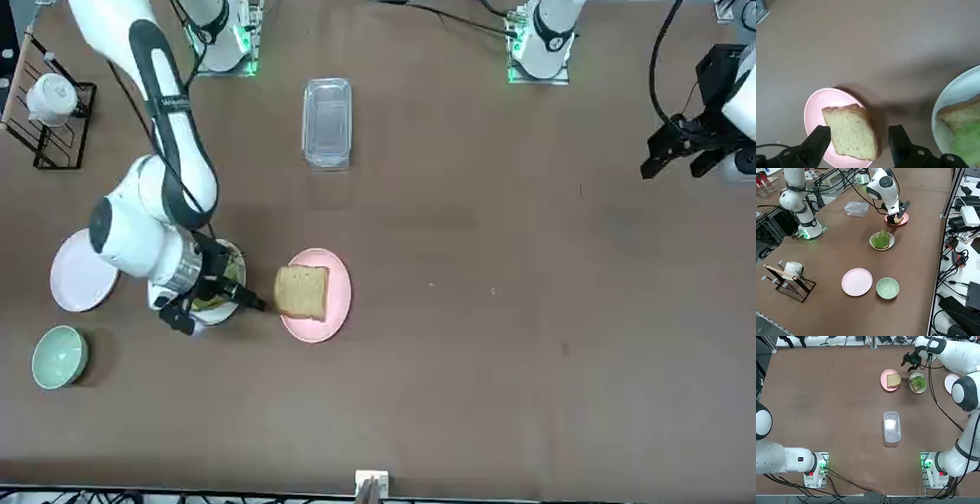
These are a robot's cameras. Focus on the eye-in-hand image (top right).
Give me the depth of the pink plate @ (813,108).
32.6 centimetres

In this picture, how far from the camera is the surface at (794,143)?
43.0 centimetres

Is the surface at (890,94) more distant from the camera than 59 centimetres? Reply YES or NO.
NO

Determine whether the tan toast slice @ (852,131) or the surface at (919,62) is closer to the camera.
The surface at (919,62)

How far off is the white plate @ (955,98) from whoever took this picture?
20.1 centimetres

Nearer to camera: the surface at (861,123), or the surface at (769,25)?
The surface at (861,123)

what depth is the surface at (894,84) at
24.7 centimetres

